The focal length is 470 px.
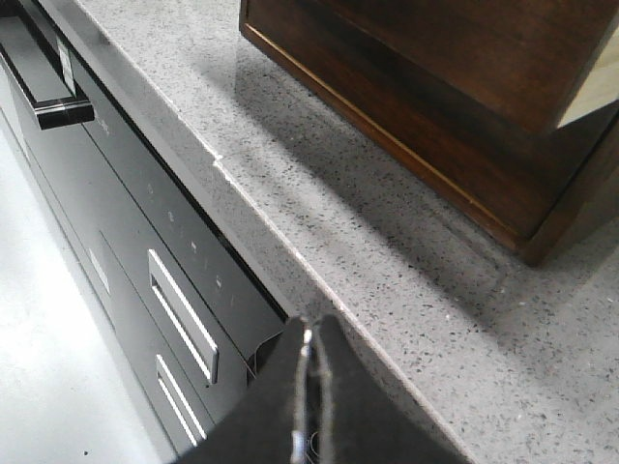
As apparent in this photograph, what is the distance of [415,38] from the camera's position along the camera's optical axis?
0.22m

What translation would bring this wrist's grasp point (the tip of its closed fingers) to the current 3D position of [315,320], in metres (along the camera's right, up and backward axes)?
(0.001, -0.025, -0.153)

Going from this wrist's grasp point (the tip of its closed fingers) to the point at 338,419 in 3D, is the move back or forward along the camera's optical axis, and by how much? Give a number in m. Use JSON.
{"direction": "back", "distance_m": 0.045}

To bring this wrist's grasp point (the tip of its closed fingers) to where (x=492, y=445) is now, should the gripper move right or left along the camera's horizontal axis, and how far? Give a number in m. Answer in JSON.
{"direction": "right", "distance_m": 0.077}

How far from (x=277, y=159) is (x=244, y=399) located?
26.4cm

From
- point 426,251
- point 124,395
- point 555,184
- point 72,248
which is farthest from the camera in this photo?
point 72,248

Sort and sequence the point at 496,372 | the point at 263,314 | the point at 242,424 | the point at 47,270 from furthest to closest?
the point at 47,270 > the point at 263,314 > the point at 496,372 > the point at 242,424

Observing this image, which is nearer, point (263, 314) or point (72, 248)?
point (263, 314)

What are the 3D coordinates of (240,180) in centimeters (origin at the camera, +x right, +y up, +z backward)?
(-4.7, 2.7, -30.8)

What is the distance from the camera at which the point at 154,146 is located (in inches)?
16.37

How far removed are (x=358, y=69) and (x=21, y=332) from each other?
1187 millimetres

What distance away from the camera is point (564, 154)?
0.25 meters

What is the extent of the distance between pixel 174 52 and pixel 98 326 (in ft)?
3.30

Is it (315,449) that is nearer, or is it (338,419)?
(338,419)

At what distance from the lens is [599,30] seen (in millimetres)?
154

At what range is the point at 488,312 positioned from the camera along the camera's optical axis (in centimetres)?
26.1

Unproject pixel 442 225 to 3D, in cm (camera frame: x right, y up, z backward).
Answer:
(8.4, -0.2, -30.9)

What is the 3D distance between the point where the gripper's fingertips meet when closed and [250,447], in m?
0.05

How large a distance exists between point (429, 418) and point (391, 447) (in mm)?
168

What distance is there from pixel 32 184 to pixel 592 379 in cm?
166.3

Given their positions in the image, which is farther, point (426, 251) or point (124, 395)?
point (124, 395)

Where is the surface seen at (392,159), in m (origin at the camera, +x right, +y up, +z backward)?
(0.059, 0.047, -0.355)

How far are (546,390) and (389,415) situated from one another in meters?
0.19

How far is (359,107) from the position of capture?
14.40 inches

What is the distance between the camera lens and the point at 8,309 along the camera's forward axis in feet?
4.01

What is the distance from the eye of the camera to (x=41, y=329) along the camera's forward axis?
47.12 inches

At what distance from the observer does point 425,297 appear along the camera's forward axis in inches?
10.33
